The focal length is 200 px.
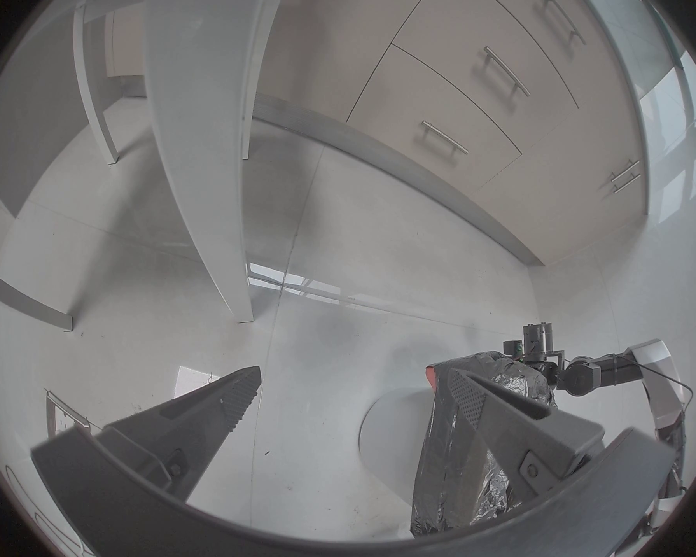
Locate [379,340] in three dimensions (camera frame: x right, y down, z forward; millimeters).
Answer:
(62, 125, 392)

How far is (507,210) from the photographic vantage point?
23.19 inches

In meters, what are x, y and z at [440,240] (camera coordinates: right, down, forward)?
(0.299, -0.120, 0.606)

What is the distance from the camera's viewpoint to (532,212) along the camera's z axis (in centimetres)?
56.1

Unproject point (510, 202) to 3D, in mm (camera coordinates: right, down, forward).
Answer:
(571, -263, 554)

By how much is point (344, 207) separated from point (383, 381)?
40.0 centimetres

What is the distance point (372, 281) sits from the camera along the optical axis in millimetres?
433

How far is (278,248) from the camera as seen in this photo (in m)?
0.37

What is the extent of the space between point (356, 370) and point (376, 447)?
158mm

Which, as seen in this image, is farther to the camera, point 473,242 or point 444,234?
point 473,242

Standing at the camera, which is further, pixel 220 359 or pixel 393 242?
pixel 393 242

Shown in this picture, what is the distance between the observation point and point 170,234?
11.13 inches

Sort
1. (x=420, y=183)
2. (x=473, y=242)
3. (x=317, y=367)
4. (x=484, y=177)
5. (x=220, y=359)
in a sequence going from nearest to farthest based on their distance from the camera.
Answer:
(x=220, y=359) < (x=317, y=367) < (x=484, y=177) < (x=420, y=183) < (x=473, y=242)

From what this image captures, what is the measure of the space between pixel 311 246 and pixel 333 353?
0.689ft

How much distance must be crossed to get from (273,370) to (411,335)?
0.970ft

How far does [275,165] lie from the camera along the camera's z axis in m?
0.43

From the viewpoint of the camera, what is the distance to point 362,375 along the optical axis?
0.35 metres

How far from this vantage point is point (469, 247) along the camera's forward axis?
685 millimetres

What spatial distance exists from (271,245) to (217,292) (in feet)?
0.42

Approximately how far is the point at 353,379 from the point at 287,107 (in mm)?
664

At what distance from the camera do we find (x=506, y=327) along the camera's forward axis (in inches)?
25.11

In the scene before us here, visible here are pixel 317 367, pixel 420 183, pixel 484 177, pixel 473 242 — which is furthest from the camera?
pixel 473 242

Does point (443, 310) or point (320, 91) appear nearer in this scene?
point (320, 91)
